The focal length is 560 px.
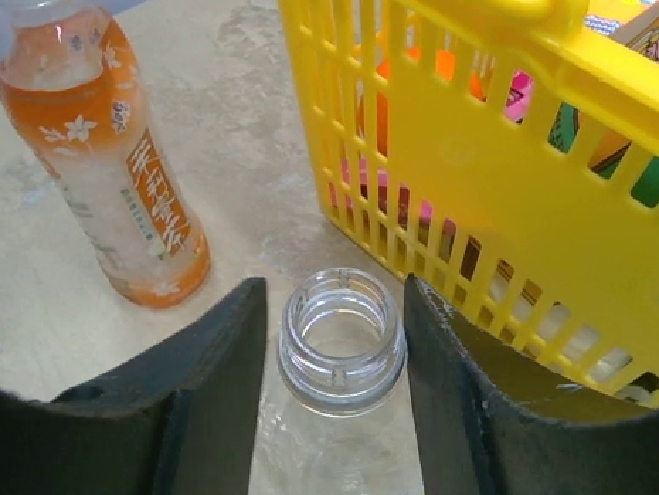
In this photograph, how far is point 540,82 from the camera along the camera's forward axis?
161 millimetres

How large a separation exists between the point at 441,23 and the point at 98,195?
171 mm

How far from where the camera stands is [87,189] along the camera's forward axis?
25.0 centimetres

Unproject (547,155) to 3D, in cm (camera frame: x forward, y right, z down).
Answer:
(18.5, 7.3, -3.1)

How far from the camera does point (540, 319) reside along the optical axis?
0.860 feet

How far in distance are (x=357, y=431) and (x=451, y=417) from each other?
0.239 metres

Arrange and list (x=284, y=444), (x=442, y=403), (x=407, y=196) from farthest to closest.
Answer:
1. (x=284, y=444)
2. (x=407, y=196)
3. (x=442, y=403)

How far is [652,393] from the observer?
235 millimetres

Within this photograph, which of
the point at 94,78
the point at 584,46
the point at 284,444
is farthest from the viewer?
the point at 284,444

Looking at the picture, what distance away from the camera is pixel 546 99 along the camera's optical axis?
0.166m

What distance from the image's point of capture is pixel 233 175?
16.51 inches

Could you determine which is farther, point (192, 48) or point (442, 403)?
point (192, 48)

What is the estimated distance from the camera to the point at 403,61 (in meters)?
0.210

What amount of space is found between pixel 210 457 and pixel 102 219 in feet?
0.681

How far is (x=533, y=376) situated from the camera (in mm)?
82

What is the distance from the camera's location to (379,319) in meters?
0.145

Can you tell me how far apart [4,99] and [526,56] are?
0.196m

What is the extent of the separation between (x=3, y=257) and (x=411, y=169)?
28.7 centimetres

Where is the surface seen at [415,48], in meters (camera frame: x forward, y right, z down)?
(0.204, 0.032, -0.074)

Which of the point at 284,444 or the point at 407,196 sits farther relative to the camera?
the point at 284,444

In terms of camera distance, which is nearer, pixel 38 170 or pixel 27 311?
pixel 27 311

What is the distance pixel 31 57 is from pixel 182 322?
0.618 feet

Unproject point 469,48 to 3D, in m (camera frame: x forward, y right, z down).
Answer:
(0.176, 0.045, -0.064)
